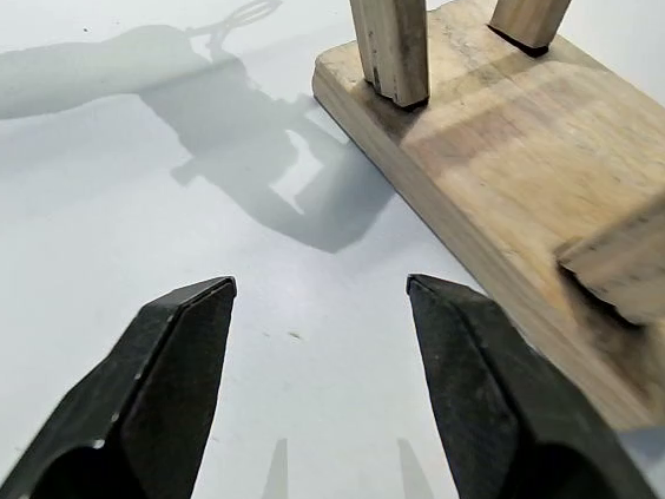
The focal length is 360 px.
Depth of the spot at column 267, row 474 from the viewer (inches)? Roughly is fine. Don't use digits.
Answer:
five inches
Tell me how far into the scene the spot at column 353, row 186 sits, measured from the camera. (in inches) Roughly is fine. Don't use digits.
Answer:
eight inches
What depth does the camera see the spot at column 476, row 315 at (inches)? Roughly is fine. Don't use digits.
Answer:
three inches
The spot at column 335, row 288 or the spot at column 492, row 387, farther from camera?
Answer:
the spot at column 335, row 288
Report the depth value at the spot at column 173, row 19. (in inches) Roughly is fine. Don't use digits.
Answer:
eleven inches
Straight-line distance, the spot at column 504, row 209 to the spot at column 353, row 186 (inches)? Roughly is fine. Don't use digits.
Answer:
three inches
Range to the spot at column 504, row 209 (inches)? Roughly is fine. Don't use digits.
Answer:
seven inches
